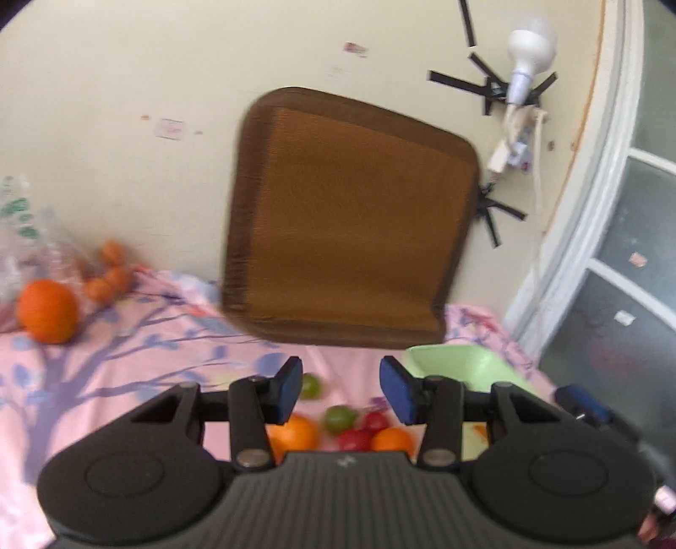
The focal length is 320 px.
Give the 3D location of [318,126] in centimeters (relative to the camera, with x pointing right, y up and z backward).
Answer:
(-3.5, 20.8, -35.9)

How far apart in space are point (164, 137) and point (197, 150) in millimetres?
50

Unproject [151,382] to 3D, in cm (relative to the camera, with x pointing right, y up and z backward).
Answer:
(-17.7, -8.3, -23.8)

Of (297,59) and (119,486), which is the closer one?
(119,486)

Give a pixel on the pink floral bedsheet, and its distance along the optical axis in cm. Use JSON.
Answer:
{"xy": [126, 359], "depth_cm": 24.6}

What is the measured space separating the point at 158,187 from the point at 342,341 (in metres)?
0.322

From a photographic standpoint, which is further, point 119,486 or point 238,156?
point 238,156

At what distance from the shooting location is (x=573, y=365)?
1.768ft

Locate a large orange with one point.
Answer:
(47, 311)

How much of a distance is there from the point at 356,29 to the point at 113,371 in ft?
1.607

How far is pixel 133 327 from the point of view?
11.47 inches

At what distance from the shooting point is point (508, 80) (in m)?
0.413

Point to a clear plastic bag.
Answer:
(25, 236)

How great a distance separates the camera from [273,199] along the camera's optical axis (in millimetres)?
391

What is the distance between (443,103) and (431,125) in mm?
49

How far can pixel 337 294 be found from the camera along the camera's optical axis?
1.562ft

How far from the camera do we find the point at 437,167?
17.20 inches

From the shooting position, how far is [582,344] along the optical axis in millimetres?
527

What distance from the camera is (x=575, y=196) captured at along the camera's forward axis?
0.551 meters

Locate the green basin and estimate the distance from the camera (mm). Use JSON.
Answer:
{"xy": [456, 362], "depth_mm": 403}

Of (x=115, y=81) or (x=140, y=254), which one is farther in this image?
(x=140, y=254)
